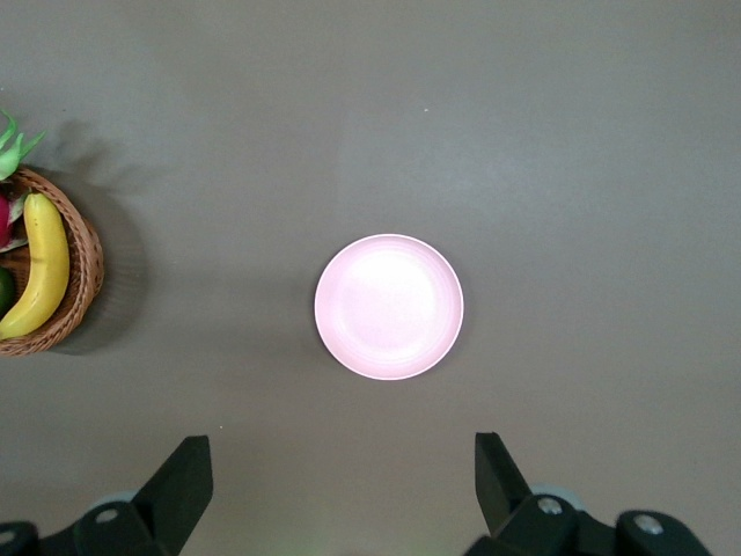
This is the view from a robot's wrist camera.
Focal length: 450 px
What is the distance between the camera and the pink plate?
611 mm
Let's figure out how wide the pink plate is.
198 mm
